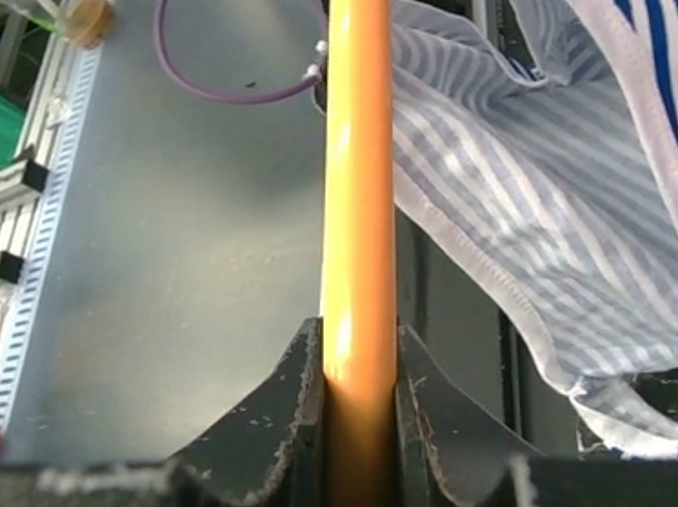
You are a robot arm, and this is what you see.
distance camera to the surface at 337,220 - 11.3 centimetres.
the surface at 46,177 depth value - 77.3 centimetres.
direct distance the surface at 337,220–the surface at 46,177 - 73.5 centimetres.
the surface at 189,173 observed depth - 62.9 centimetres.
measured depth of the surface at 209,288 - 55.5 centimetres.
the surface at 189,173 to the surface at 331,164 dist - 53.0 centimetres.
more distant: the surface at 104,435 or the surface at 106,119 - The surface at 106,119.
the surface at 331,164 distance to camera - 11.8 centimetres.
